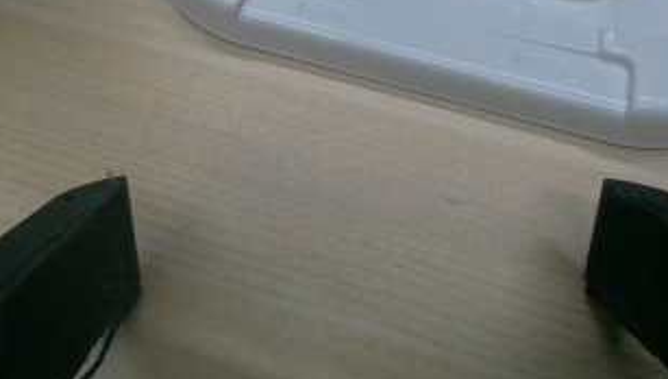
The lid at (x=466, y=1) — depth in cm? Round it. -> 12 cm or so.
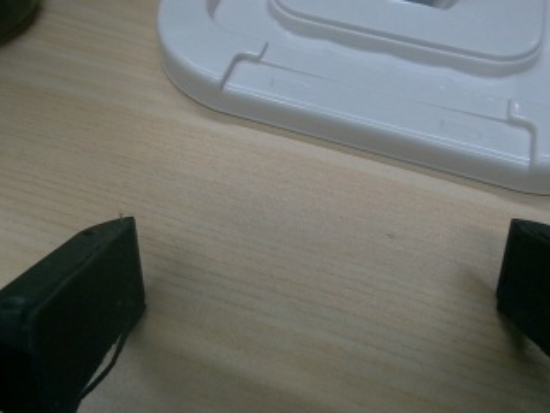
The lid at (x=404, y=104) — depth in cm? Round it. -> 11 cm or so.
